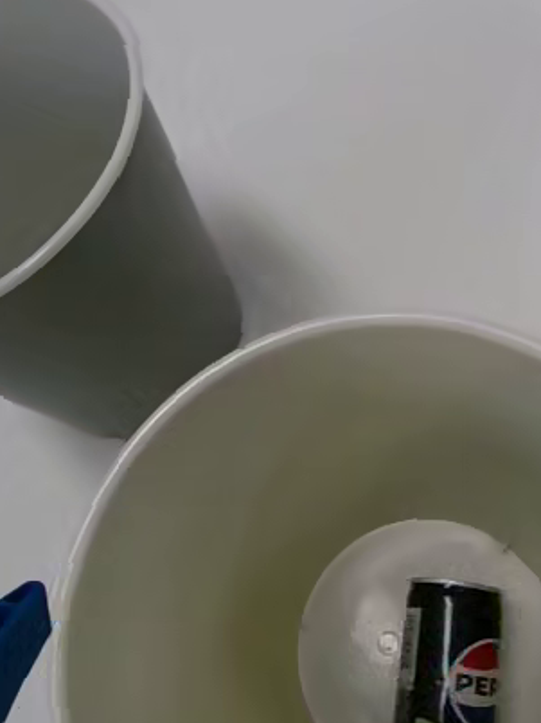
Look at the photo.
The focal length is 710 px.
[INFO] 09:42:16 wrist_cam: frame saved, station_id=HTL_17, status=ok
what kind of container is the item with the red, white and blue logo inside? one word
bin
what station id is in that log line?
HTL_17
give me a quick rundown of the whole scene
Two round, open-topped bins stand on a plain whitish surface, seen from above. The nearer one has a dark Pepsi can at the bottom, and the other is a gray one at the upper left. A blue piece, probably part of the gripper, pokes in at the left edge.
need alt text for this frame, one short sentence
A dark Pepsi can lies at the bottom of a pale bin, with a second gray bin nearby.
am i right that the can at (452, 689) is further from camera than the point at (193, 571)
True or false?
true
